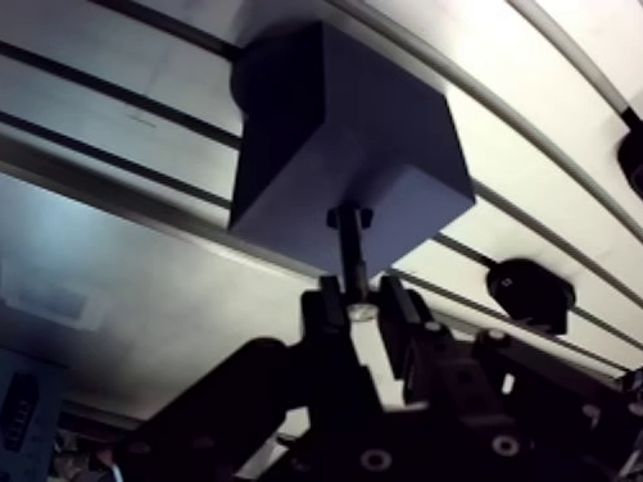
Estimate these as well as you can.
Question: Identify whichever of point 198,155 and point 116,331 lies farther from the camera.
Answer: point 116,331

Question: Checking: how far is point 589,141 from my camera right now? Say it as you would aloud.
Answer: twenty-five centimetres

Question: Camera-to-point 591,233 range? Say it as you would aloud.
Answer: thirty-two centimetres

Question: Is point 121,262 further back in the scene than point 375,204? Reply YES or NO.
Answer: YES

